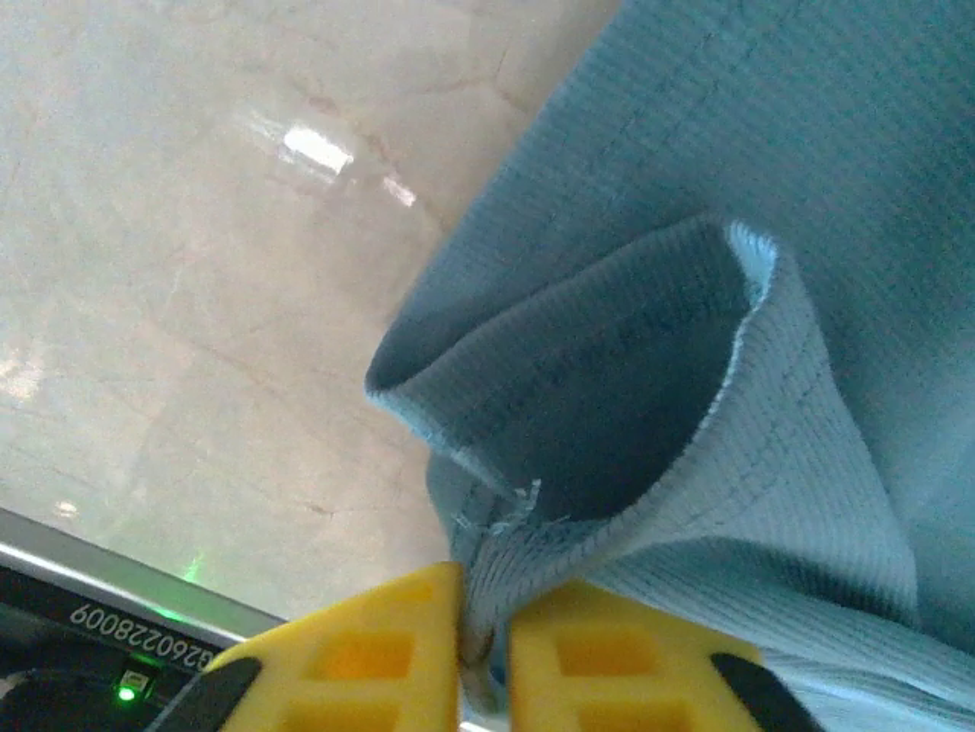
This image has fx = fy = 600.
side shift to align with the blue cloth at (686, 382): Right by 36 mm
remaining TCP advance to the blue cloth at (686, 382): 25 mm
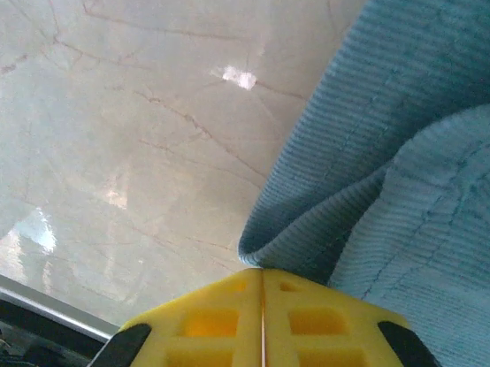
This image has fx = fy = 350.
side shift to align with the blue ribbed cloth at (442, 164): Right by 36 mm
